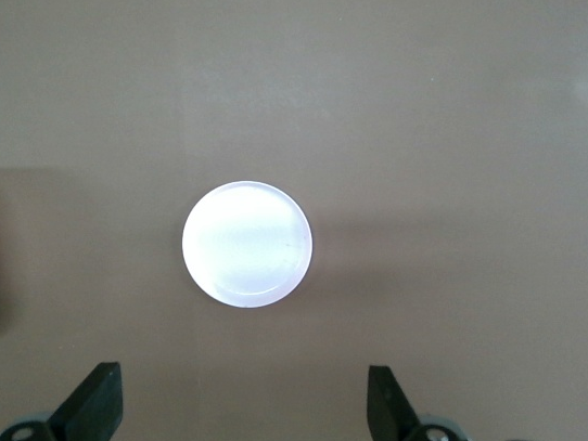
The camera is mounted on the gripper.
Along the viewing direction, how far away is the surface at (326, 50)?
About 574 mm.
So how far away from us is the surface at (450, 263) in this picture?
About 627 mm.
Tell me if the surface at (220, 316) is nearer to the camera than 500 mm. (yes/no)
No.
